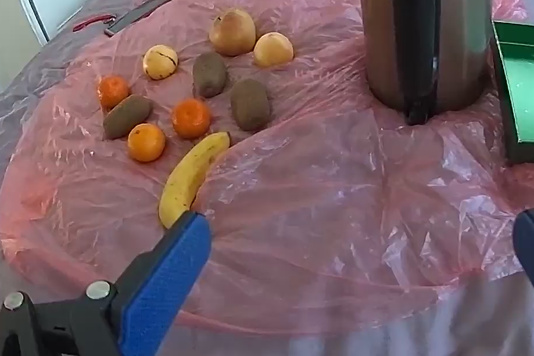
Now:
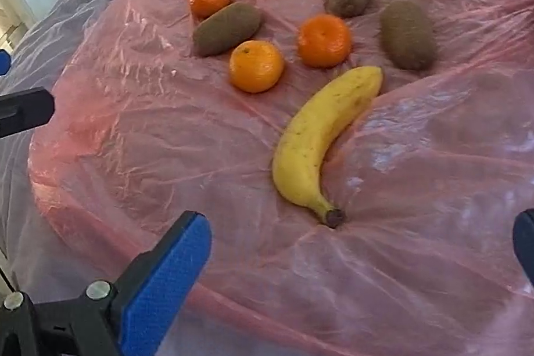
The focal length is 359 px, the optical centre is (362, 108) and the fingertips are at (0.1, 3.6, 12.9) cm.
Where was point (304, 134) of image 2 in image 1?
[175, 184]
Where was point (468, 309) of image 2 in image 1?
[285, 287]
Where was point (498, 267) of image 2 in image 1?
[305, 257]
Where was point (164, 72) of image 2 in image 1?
[85, 153]
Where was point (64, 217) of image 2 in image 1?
[27, 259]
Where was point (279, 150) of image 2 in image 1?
[161, 198]
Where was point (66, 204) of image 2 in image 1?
[28, 247]
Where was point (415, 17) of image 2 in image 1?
[253, 90]
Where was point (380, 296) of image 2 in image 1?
[227, 283]
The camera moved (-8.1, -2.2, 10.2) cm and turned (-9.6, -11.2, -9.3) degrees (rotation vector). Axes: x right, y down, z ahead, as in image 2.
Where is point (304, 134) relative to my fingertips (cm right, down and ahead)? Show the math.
In image 1: (175, 184)
Lens distortion: too large to triangulate
Depth by eye ≈ 23.6 cm
Right of the camera = (x − centre x) × depth ÷ focal length = (304 − 362) × 23.6 ÷ 359 = -3.8 cm
Down from the camera = (y − centre y) × depth ÷ focal length = (134 − 108) × 23.6 ÷ 359 = 1.7 cm
From the fingertips = (right, down, depth) − fingertips = (-3.8, 1.7, 23.6) − (0.1, 3.6, 12.9) = (-3.9, -1.9, 10.7) cm
Would closing now pinch that exact spot? no
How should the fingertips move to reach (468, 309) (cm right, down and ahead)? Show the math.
In image 1: (285, 287)
Lens distortion: too large to triangulate
Depth by eye ≈ 16.0 cm
Right of the camera ≈ 5.5 cm
Down from the camera ≈ 10.5 cm
From the fingertips = (right, down, depth) − fingertips = (5.5, 10.5, 16.0) − (0.1, 3.6, 12.9) = (5.4, 6.9, 3.1) cm
Would closing now pinch that exact spot? no
